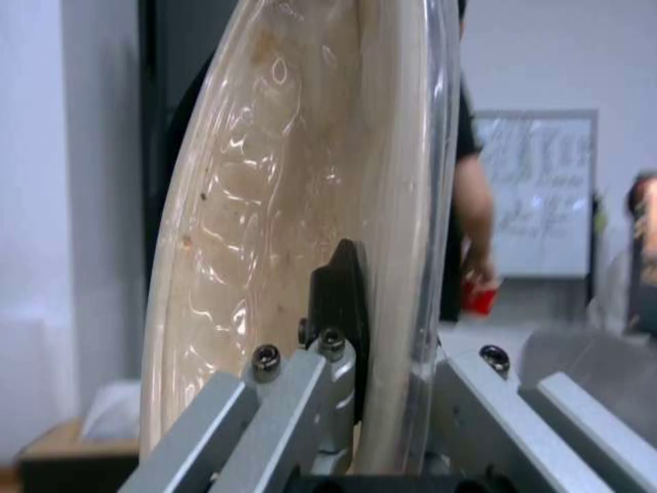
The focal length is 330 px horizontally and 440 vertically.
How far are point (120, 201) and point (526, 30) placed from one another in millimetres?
2637

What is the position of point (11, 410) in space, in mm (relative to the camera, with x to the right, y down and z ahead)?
(-577, 221, 596)

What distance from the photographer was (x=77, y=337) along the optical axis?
0.68 meters

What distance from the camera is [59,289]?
634 millimetres

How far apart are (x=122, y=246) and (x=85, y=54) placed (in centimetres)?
32.1

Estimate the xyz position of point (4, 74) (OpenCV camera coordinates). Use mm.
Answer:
(-594, -236, 600)

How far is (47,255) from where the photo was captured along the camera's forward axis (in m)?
0.61

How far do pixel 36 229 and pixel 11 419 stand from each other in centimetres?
26.1

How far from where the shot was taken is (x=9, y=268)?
23.88 inches

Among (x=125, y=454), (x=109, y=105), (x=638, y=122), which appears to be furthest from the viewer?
(x=638, y=122)

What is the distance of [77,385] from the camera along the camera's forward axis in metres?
0.68

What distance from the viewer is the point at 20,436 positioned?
0.60 meters

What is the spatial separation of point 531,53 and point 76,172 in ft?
8.77

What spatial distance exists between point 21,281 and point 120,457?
311 millimetres

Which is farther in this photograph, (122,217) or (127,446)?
(122,217)

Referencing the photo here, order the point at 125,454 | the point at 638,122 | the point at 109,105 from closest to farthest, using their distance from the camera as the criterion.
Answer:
the point at 125,454 → the point at 109,105 → the point at 638,122

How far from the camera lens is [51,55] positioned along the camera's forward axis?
24.11 inches

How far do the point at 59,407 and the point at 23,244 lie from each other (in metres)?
0.24

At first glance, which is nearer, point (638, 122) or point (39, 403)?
point (39, 403)

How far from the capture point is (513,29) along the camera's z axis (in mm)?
2311

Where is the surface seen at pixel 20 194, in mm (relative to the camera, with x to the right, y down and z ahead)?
(-563, -73, 598)

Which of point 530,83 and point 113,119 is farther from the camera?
point 530,83

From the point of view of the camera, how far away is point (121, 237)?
2.618 ft
